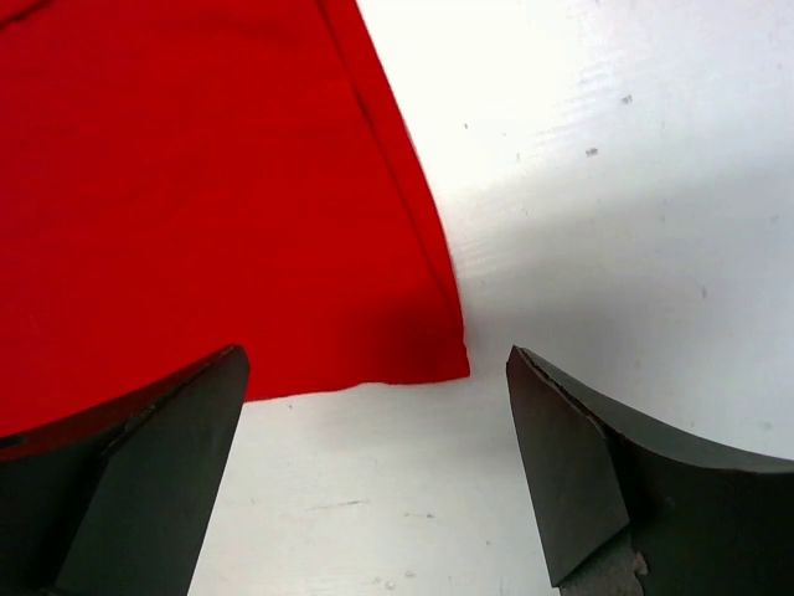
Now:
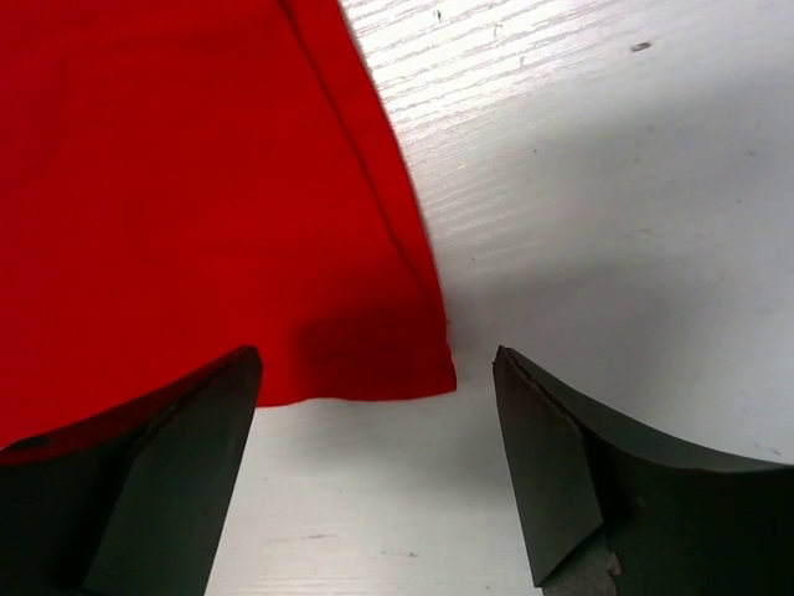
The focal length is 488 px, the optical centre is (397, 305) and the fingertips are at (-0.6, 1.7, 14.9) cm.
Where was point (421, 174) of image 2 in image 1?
[452, 227]
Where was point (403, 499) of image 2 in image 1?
[425, 468]
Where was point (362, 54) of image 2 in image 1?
[415, 147]
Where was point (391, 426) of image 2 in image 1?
[417, 407]
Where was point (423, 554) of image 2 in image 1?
[440, 516]
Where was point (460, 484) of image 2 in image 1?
[474, 455]
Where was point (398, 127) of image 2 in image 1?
[437, 195]
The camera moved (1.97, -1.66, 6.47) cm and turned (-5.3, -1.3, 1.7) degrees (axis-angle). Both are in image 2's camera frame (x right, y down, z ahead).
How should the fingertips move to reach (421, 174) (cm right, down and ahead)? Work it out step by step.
Same point in image 1: (452, 227)
Lens distortion: small
Without the rotation = (452, 227) rotated by (5.3, 1.3, -1.7) degrees = (461, 178)
Parallax in x = 461 - 421 = 40 px
Pixels from centre = 461 - 397 = 64 px
Depth = (focal length * move right - pixels from centre * move ahead) / parallax = (488 * 1.97 - 64 * 6.47) / 40 = (961.36 - 414.08) / 40 = 547.28 / 40 = 13.7 cm
Right of the camera = (x - centre x) * depth / focal length = (421 - 397) * 13.7 / 488 = 0.7 cm
Down from the camera = (y - centre y) * depth / focal length = (174 - 305) * 13.7 / 488 = -3.7 cm
Offset = (right, down, depth) - fingertips = (0.7, -3.7, 13.7) - (-0.6, 1.7, 14.9) = (1.3, -5.4, -1.2) cm
Is that point where the fingertips would close? no
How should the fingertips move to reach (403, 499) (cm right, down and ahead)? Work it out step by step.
Same point in image 1: (425, 468)
Lens distortion: small
Without the rotation = (425, 468) rotated by (5.3, 1.3, -1.7) degrees = (439, 418)
Parallax in y = 418 - 499 = -81 px
Pixels from centre = 418 - 305 = 113 px
Depth = (focal length * move down - pixels from centre * move ahead) / parallax = (488 * (-1.66) - 113 * 6.47) / (-81) = (-810.08 - 731.11) / (-81) = -1541.19 / (-81) = 19.0 cm
Right of the camera = (x - centre x) * depth / focal length = (403 - 397) * 19.0 / 488 = 0.2 cm
Down from the camera = (y - centre y) * depth / focal length = (499 - 305) * 19.0 / 488 = 7.6 cm
Offset = (right, down, depth) - fingertips = (0.2, 7.6, 19.0) - (-0.6, 1.7, 14.9) = (0.8, 5.9, 4.1) cm
Is that point where the fingertips would close? no
